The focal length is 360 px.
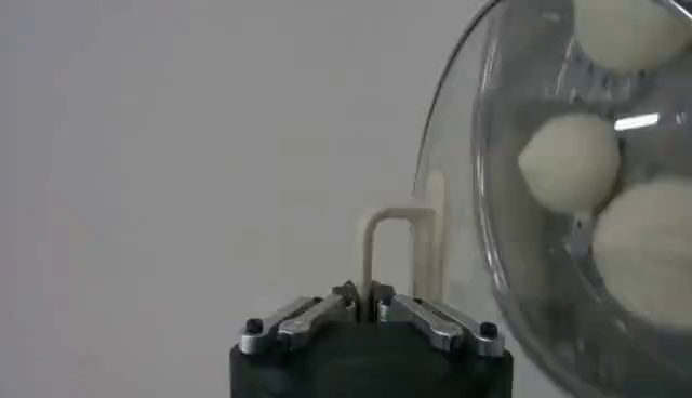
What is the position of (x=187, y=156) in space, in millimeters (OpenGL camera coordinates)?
(-226, 62, -515)

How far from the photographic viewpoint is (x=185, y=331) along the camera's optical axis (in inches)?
20.89

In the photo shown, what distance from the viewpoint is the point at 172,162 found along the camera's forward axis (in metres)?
0.516

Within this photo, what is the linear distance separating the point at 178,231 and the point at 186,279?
71 millimetres

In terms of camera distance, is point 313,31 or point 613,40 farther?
point 313,31

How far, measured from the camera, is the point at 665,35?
0.634ft

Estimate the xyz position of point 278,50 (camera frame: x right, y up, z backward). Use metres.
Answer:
(-0.092, 0.211, -0.502)

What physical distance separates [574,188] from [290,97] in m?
0.381

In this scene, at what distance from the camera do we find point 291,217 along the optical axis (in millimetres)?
522

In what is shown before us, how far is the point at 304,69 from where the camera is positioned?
0.505 m

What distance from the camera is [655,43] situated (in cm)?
19.7

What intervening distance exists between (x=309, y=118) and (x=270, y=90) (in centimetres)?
6.8

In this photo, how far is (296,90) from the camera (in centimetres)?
50.7

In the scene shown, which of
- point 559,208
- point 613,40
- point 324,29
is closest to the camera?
point 613,40

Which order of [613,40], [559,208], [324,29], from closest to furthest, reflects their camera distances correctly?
[613,40]
[559,208]
[324,29]

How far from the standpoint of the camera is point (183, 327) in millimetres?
530

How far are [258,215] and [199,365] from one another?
0.245 metres

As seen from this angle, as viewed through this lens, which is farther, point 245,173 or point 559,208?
point 245,173

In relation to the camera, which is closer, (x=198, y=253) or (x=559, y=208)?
(x=559, y=208)

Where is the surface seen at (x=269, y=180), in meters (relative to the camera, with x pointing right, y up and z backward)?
(-0.107, 0.028, -0.515)

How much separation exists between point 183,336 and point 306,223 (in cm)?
25.3

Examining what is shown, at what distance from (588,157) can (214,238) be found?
0.462 meters

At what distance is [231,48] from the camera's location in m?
0.502
